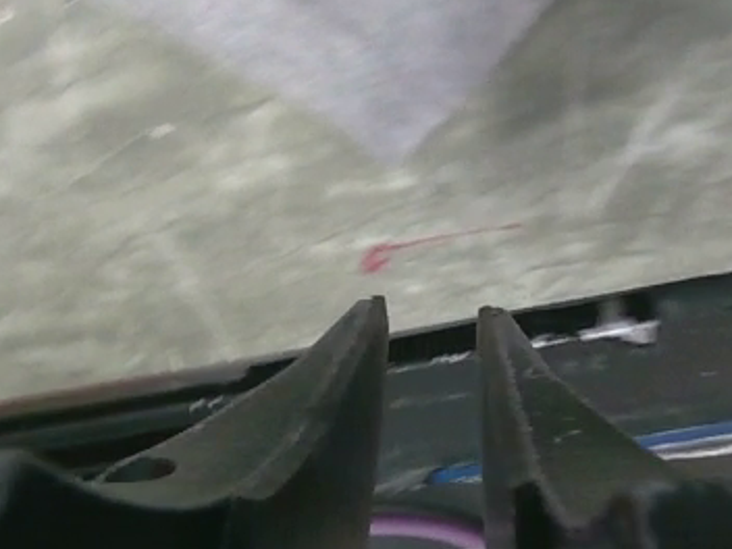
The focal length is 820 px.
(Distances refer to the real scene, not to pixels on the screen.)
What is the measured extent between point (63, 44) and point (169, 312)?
83 millimetres

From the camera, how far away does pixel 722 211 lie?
0.607 feet

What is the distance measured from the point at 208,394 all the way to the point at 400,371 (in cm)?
6.0

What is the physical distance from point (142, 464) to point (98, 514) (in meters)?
0.034

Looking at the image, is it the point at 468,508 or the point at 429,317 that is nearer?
the point at 429,317

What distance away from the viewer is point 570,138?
171 mm

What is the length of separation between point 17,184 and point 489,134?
10.6 cm

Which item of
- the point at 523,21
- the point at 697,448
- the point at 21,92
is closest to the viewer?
the point at 523,21

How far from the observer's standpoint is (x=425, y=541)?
315mm

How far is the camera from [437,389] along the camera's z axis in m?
0.243

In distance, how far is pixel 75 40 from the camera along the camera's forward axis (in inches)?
6.28

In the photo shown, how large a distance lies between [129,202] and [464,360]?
0.328 feet

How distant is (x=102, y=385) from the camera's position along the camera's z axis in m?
0.252

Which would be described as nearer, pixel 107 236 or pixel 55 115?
pixel 55 115

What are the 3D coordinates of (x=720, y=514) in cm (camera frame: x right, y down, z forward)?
(1.4, 1.0, 3.2)

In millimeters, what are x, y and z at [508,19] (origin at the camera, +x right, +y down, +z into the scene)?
(27, -48, 150)

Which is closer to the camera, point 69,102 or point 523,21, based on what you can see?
point 523,21

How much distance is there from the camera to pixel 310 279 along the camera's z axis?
211mm

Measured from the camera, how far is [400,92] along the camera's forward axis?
164 mm

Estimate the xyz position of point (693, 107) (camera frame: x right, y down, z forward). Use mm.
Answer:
(69, -35, 162)

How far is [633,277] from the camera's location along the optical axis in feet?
0.672

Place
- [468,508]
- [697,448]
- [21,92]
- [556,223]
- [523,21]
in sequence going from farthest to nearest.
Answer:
[468,508] > [697,448] > [556,223] > [21,92] > [523,21]

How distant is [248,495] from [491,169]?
0.124 metres
